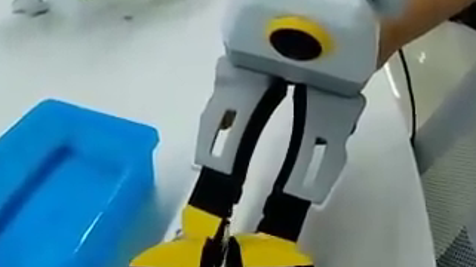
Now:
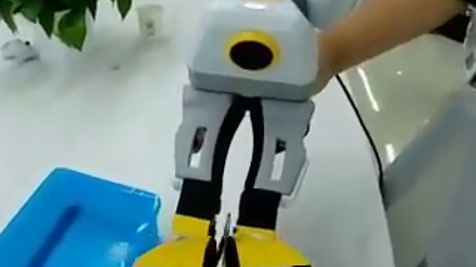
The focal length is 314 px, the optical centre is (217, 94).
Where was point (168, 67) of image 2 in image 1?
[185, 19]
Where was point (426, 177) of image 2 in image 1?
[465, 137]
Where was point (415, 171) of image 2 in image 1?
[454, 131]
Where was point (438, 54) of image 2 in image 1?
[459, 40]
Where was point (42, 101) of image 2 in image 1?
[47, 48]
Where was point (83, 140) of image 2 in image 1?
[85, 83]
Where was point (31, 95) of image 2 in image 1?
[37, 43]
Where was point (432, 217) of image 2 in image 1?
[473, 182]
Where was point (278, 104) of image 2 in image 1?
moved
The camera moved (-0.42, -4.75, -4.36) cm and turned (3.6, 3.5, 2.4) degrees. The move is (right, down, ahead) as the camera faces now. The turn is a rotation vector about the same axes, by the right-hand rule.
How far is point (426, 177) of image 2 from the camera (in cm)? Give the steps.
Same point in image 1: (465, 137)
Lens distortion: too large to triangulate
Depth by eye ≈ 30.3 cm
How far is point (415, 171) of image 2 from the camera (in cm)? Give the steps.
Same point in image 1: (454, 131)
Lens distortion: too large to triangulate
Depth by eye ≈ 32.3 cm
